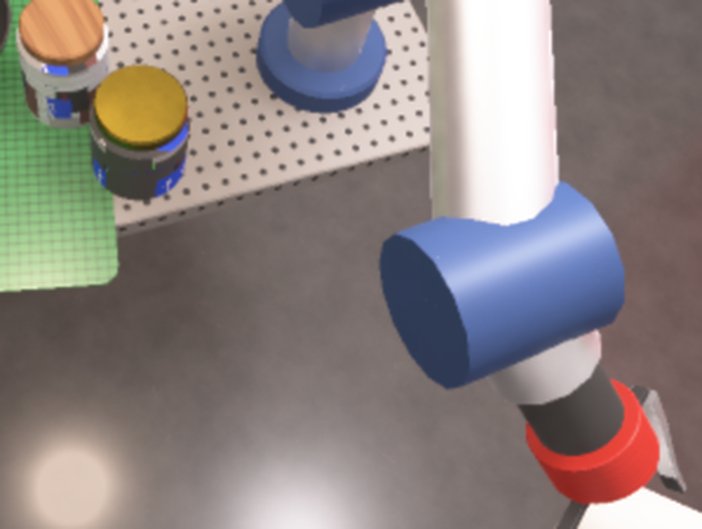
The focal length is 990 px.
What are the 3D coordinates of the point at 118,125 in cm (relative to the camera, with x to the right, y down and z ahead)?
(-19.3, -11.5, 80.6)

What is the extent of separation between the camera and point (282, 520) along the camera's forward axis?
1.488 metres

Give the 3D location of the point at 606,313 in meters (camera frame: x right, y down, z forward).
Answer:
(0.146, 0.027, 0.609)

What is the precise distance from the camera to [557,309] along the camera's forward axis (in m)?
0.584

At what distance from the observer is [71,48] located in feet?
2.661

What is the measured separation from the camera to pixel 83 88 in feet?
2.792

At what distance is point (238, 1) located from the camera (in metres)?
1.012

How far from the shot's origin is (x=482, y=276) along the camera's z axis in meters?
0.566

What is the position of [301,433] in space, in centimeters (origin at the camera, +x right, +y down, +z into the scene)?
(-7.8, 25.7, 154.6)

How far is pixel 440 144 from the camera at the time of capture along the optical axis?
2.009ft

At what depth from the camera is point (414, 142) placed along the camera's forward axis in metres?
0.985

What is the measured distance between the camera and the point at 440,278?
0.564 m
